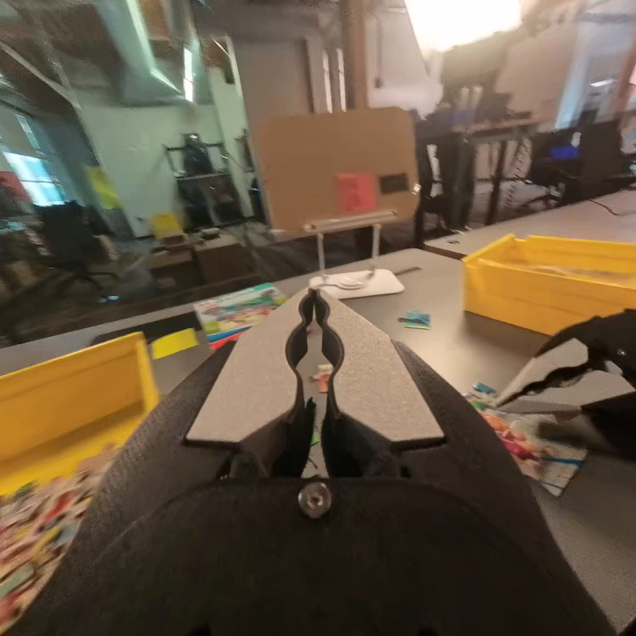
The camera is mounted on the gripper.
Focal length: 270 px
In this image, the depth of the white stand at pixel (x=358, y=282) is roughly 69 centimetres.
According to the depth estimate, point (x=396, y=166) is 60 centimetres from the camera.
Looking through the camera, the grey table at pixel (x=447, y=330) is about 47 centimetres away.
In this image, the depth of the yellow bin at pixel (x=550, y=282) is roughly 39 centimetres.
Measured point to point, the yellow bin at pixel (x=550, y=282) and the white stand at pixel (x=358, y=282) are 38 centimetres apart.
